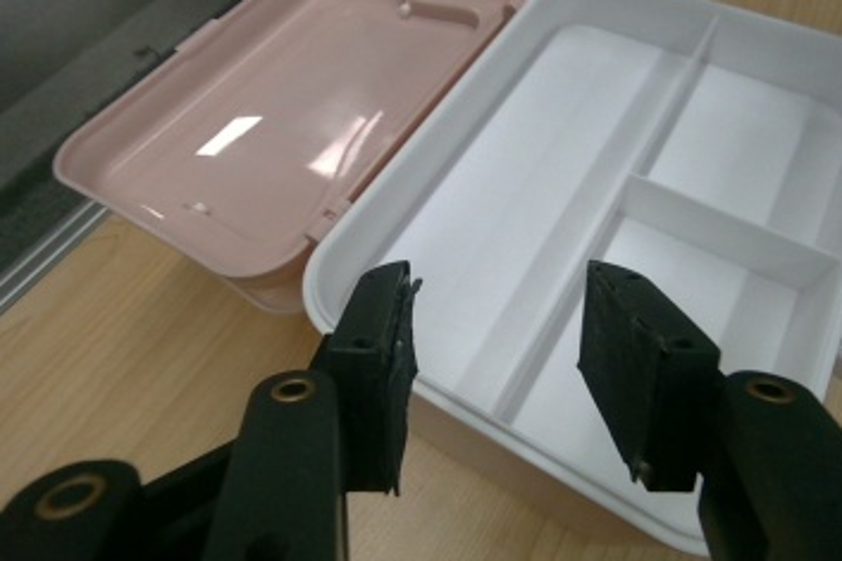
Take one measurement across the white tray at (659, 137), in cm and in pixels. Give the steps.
True size ≈ 16.4 cm
Edge pixels: (451, 92), (838, 350)
Size in pixels = √((838 - 451)² + (350 - 92)²) = 465 px
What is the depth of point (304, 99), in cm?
28.0
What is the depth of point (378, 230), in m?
0.199
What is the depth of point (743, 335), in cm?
18.2
